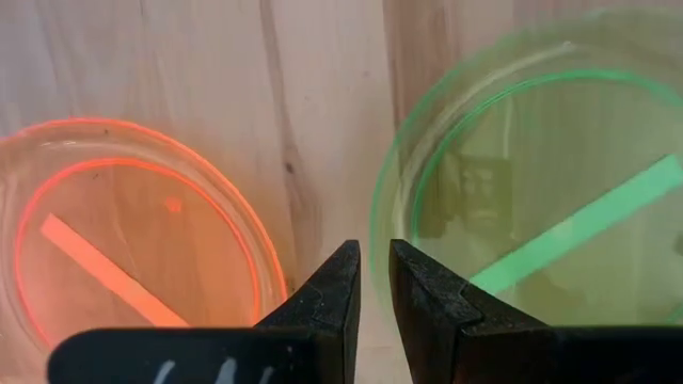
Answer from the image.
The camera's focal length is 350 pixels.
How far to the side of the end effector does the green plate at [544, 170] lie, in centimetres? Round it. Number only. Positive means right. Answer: +7
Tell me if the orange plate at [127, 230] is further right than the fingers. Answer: no
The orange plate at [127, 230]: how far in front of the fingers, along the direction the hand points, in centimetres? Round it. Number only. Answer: 5
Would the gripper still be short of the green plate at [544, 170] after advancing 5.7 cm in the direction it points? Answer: no
